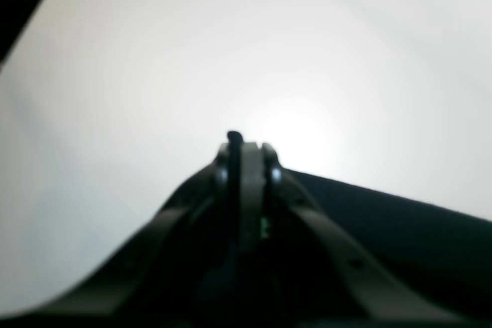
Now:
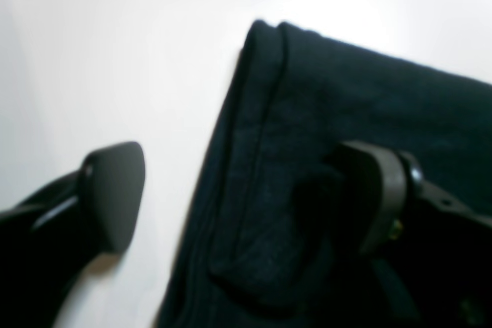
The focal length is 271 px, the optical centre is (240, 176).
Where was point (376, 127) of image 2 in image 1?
out of view
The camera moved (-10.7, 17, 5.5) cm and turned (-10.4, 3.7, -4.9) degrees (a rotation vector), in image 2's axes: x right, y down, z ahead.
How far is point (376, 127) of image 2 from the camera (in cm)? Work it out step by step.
In image 1: out of view, so can't triangulate
Depth ≈ 10.7 cm
